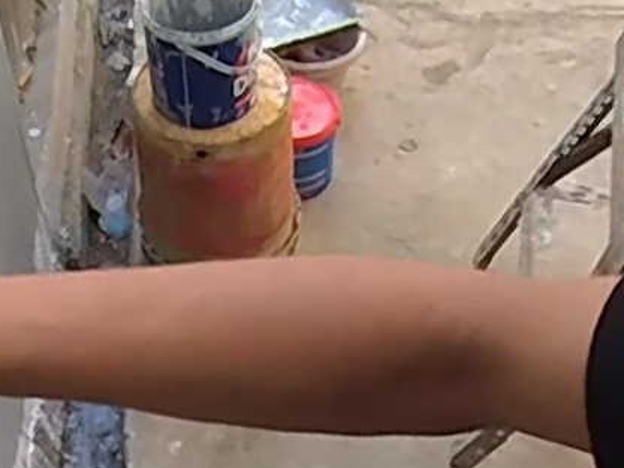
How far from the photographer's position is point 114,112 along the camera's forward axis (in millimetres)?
2511

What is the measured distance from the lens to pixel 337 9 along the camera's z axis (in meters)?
2.307

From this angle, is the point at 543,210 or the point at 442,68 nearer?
the point at 543,210

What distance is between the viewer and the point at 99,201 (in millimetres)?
2153

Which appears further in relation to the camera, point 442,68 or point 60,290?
point 442,68

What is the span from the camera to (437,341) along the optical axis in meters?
0.364

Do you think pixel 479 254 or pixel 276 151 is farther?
pixel 479 254

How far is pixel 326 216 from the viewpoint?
6.970ft

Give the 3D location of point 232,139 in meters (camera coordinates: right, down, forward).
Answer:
(-0.135, -0.158, 1.563)

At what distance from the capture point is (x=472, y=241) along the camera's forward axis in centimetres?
208.5

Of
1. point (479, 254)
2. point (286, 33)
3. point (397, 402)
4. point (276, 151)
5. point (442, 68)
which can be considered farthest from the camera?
point (442, 68)

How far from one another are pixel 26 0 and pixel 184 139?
3.201 ft

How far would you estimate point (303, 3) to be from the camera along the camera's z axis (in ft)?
7.443

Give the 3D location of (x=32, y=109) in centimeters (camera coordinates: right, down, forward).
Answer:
(-65.3, -29.2, 210.7)

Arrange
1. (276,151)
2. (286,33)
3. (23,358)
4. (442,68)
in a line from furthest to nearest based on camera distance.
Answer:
1. (442,68)
2. (286,33)
3. (276,151)
4. (23,358)

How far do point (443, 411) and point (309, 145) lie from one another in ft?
5.342

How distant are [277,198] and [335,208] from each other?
18.77 inches

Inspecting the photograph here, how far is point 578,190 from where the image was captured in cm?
188.6

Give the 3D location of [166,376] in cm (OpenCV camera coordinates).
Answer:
(-5.6, 5.5, 35.5)

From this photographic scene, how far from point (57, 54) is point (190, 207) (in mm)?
865

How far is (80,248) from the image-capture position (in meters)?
2.016

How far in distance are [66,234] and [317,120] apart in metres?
0.596
